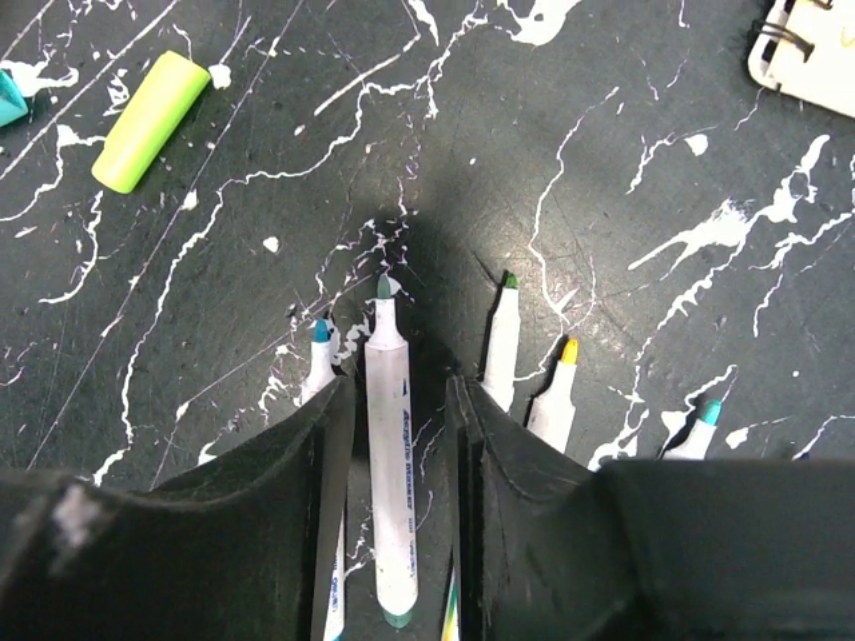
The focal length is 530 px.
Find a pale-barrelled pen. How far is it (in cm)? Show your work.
Location: (390, 468)
Edge pixels: (369, 452), (412, 450)
Span in the image = √((412 - 369)² + (452 - 450)²) = 43 px
Actual span ≈ 1.3 cm
Depth = focal length · actual span / span in the image = 530 · 1.3 / 43 = 16.0 cm
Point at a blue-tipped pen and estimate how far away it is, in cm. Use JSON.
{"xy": [321, 354], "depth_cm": 15.8}
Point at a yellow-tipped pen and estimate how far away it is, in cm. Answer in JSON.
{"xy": [559, 387], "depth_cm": 15.5}
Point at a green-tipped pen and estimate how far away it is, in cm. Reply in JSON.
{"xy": [502, 341], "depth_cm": 15.3}
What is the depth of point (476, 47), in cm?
14.4
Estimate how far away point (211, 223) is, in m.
0.154
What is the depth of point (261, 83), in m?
0.147
